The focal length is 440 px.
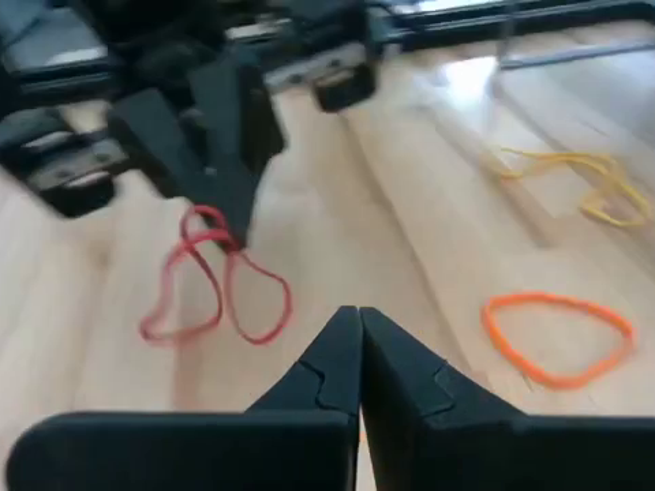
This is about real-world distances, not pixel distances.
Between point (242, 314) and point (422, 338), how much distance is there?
96 mm

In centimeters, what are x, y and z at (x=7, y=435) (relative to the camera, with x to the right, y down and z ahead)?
(-14.5, 8.6, 19.6)

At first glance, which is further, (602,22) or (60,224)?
(602,22)

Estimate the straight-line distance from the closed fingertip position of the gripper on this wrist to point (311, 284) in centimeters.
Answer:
14.4

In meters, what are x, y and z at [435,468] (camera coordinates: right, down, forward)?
(0.014, 0.028, 0.056)

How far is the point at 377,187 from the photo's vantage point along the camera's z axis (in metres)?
0.316

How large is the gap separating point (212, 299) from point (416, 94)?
0.951 ft

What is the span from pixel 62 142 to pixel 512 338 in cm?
23.4

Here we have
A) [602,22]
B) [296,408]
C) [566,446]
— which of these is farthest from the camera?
[602,22]

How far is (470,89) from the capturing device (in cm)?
42.3

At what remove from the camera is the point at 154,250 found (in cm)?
28.3

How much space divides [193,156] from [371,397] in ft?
0.441

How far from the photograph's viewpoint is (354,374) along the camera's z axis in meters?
0.070

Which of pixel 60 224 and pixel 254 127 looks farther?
pixel 60 224

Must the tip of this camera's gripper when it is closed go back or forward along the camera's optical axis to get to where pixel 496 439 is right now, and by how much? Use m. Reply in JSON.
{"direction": "back", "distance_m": 0.068}

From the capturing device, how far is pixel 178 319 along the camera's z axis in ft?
0.784

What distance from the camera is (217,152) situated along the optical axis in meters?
0.180

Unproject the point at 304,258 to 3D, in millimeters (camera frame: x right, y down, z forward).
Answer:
(-14, 8, 267)

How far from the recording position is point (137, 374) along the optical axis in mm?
215

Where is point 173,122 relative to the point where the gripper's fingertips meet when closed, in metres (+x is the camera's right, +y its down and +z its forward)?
(-0.074, -0.071, 0.077)

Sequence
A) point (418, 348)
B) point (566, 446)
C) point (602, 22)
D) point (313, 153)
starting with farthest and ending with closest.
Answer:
1. point (602, 22)
2. point (313, 153)
3. point (418, 348)
4. point (566, 446)

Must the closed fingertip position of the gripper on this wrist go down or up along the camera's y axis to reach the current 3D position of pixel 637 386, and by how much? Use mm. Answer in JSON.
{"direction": "down", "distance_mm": 42}

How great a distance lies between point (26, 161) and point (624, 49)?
546 millimetres

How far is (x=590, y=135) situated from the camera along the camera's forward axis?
13.64 inches

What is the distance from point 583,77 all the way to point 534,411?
37.0 cm

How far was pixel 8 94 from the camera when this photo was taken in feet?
1.496

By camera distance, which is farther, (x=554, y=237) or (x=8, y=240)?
(x=8, y=240)
